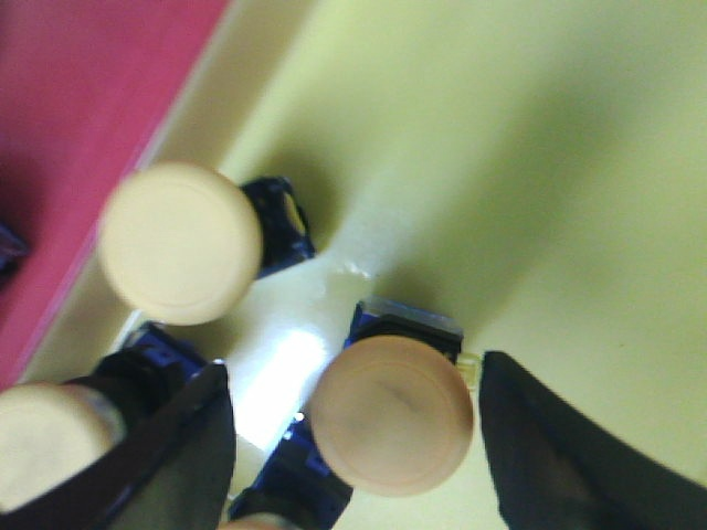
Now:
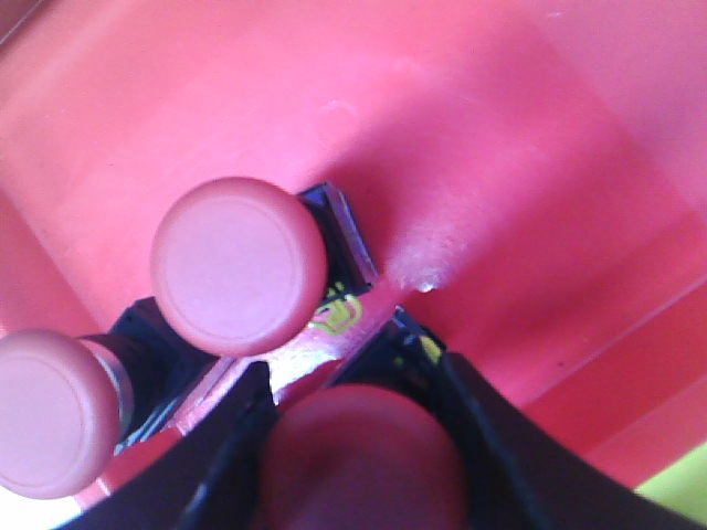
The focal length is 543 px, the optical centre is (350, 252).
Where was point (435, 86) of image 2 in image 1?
out of view
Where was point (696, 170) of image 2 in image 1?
out of view
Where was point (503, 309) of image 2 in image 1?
[98, 56]
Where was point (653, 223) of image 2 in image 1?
out of view
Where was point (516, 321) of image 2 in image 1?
[111, 62]
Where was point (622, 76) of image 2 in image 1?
out of view
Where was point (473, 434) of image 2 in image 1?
on the gripper
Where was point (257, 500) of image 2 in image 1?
on the gripper
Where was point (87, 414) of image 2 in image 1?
out of view
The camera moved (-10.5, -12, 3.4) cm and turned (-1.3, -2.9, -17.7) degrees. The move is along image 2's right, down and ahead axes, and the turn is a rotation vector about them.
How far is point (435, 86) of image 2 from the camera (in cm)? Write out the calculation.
In image 1: out of view, so can't triangulate
Estimated depth ≈ 17.4 cm
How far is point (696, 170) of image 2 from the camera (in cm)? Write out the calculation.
In image 1: out of view, so can't triangulate
Estimated depth ≈ 16.2 cm
